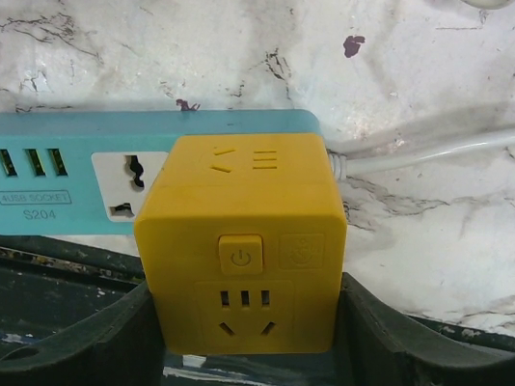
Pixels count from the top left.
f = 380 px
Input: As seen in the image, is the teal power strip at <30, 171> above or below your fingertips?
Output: above
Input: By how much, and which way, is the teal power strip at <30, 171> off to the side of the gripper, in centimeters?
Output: 9.7 centimeters left
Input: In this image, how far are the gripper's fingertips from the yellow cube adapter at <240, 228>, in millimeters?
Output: 50 millimeters
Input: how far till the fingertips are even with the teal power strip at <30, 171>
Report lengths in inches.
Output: 1.6 inches
